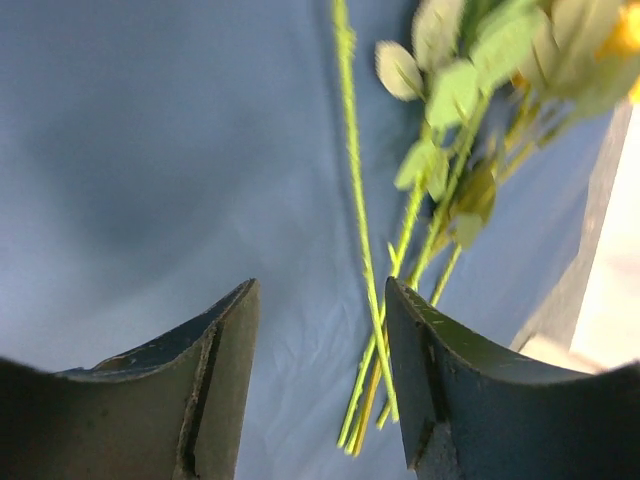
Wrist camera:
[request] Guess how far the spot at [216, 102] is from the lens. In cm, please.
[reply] Roughly 14.9 centimetres from the viewpoint.
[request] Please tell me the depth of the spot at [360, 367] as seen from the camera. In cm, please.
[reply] 29.0 centimetres or so.
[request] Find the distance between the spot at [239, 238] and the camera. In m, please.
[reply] It's roughly 0.180 metres from the lens.
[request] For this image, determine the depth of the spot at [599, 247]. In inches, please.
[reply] Approximately 25.4 inches.
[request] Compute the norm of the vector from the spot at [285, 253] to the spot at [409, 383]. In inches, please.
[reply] They're about 4.3 inches apart.
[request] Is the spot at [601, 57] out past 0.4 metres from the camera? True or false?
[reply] False.
